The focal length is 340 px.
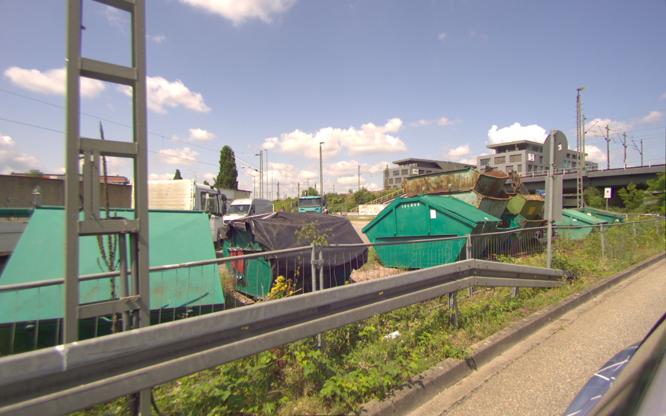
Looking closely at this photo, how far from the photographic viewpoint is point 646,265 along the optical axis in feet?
26.9

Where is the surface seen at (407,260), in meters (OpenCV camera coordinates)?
(2.14, 1.49, 9.34)

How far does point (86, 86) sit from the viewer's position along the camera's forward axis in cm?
170

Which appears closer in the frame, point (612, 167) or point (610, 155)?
point (612, 167)

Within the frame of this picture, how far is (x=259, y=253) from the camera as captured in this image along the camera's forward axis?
5948 millimetres

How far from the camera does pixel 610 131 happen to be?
187ft

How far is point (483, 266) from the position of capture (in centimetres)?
971

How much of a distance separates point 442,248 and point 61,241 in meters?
7.63

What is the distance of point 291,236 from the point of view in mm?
5708

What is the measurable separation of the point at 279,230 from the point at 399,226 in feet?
15.6

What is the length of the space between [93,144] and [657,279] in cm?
948

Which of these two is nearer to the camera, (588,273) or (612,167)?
(588,273)

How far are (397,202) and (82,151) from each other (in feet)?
27.7

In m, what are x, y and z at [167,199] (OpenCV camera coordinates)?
(-4.83, -0.13, 10.35)

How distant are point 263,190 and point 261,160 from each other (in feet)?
9.54

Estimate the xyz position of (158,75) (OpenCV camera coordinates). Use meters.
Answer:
(-0.96, -0.70, 1.94)

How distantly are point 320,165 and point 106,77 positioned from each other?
42.7 metres

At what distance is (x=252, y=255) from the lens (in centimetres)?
626

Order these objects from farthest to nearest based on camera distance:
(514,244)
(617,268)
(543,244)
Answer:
(543,244)
(514,244)
(617,268)

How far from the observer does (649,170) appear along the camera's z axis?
4452cm

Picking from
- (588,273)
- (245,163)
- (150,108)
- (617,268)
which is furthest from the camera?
(245,163)

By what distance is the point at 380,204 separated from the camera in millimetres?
79317

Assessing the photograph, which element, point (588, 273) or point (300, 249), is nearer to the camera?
point (300, 249)
